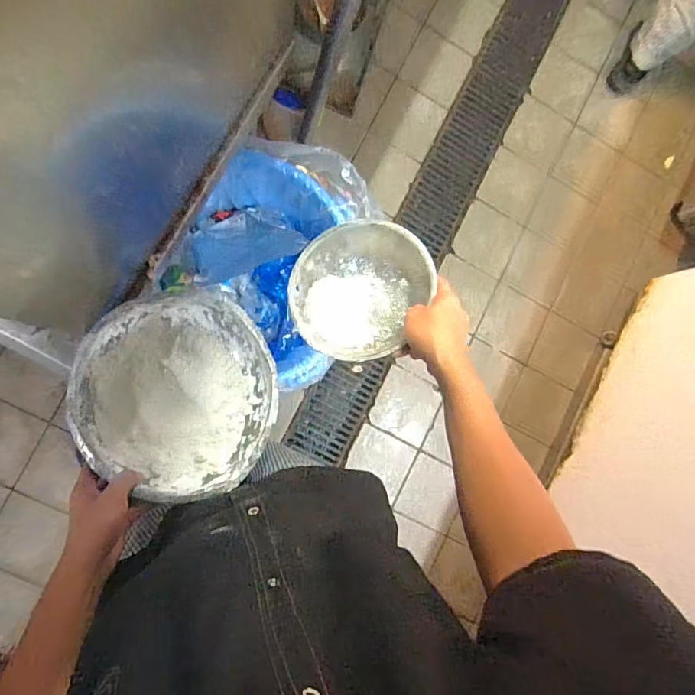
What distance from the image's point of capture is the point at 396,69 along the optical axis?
148.0 cm

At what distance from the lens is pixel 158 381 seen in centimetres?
62.8

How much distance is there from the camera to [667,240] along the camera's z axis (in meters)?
1.689

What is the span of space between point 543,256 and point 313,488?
1413mm

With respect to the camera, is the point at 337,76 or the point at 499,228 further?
the point at 499,228

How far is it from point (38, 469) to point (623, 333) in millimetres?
1879

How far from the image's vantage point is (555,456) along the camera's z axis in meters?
1.574

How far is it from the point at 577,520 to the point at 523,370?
1.596 feet

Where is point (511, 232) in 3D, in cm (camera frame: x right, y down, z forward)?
(54.4, -38.7, 162.7)

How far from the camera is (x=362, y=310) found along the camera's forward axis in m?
0.674

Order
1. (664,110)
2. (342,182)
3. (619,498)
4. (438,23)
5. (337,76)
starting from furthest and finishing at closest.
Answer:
(664,110) > (438,23) > (619,498) > (337,76) > (342,182)

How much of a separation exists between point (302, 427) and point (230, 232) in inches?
26.23

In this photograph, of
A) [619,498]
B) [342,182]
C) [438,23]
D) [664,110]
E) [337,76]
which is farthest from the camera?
[664,110]

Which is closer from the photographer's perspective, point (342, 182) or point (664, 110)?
point (342, 182)

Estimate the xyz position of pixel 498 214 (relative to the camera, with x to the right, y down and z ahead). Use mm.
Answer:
(503, -447, 1627)

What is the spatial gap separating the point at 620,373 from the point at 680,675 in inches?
53.82

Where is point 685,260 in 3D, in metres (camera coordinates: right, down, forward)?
(1.114, -0.287, 1.650)

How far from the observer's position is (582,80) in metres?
1.710

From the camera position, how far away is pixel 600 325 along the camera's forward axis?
1725mm

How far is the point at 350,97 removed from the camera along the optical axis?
105.1 cm

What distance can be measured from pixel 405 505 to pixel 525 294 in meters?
0.810

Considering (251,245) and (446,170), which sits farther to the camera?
(446,170)

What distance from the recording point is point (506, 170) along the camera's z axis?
1661mm
